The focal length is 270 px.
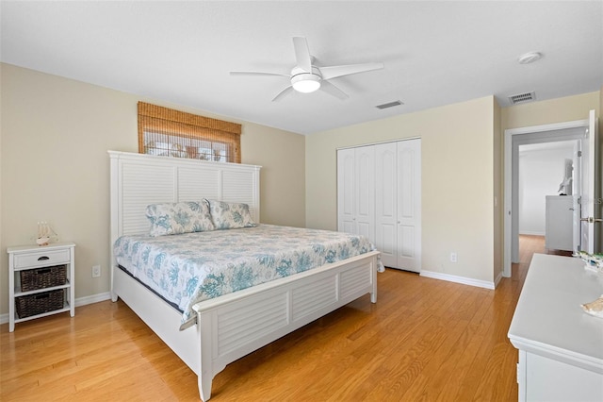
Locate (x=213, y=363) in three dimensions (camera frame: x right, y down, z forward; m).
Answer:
(-0.52, 0.97, 1.63)

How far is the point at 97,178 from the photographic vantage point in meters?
3.03

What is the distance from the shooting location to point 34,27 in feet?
6.50

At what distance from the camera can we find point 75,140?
2898 mm

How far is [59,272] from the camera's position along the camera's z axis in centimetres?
260

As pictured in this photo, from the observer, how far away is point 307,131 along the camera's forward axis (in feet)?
17.3

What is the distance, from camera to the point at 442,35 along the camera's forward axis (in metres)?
2.08

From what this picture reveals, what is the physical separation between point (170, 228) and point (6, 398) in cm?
166

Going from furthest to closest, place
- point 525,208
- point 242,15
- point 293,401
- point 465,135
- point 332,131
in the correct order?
point 525,208 → point 332,131 → point 465,135 → point 242,15 → point 293,401

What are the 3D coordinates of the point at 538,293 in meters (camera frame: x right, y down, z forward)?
(0.93, 0.36, 1.08)

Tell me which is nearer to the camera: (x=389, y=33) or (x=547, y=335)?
(x=547, y=335)

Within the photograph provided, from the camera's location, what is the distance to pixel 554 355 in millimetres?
721

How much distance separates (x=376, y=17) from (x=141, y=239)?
2808mm

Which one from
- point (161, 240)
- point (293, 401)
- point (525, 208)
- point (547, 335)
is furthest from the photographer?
point (525, 208)

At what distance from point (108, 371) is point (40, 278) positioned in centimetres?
133

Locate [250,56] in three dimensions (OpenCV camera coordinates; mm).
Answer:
(-445, -1253, 2377)

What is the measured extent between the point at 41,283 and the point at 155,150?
178cm

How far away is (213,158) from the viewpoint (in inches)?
160

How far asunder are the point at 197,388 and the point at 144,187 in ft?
7.82

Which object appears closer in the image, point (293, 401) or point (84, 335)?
point (293, 401)

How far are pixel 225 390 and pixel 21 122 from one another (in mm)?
3050

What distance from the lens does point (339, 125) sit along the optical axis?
189 inches

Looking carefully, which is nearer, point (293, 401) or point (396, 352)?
point (293, 401)
